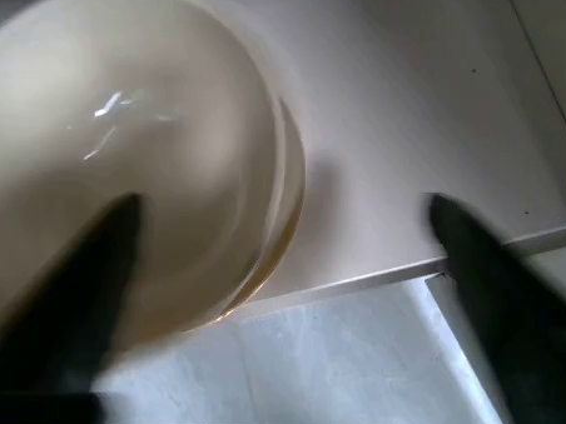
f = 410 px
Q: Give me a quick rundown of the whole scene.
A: Shiny beige dishware, seemingly stacked, sits at the left on a flat pale grey surface, reaching over its front edge. Two blurry dark gripper fingers come in from the lower left and lower right. Below the edge there is a lighter, bluish-grey area.
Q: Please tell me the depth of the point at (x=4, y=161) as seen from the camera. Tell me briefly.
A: Maybe 15.9 cm.
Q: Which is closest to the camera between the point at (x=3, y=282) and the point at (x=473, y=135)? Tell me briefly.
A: The point at (x=3, y=282), I think.
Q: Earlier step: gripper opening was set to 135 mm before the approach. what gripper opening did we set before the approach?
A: The gripper opening was set to 135 mm.
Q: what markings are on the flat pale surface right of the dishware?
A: small dark dots
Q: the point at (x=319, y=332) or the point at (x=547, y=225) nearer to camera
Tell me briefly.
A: The point at (x=547, y=225), by the look of it.
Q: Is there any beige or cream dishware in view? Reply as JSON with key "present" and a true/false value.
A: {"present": true}
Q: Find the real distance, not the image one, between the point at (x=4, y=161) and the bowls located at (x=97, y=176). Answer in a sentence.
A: I'd say 3.6 cm.
